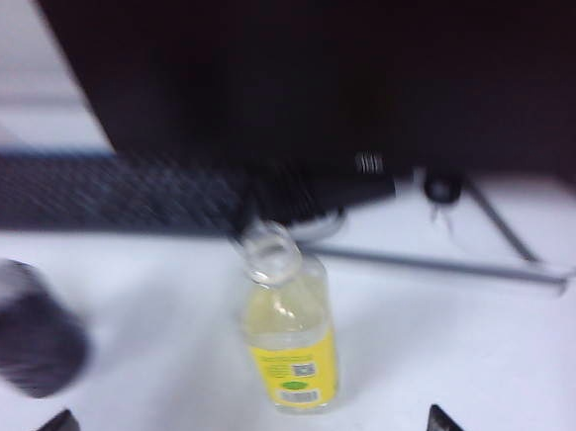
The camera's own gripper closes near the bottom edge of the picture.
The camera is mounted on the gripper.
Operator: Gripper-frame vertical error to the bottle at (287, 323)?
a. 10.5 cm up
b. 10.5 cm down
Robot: b
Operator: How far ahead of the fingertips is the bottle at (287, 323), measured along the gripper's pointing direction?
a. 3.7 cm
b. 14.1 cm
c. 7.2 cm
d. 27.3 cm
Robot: b
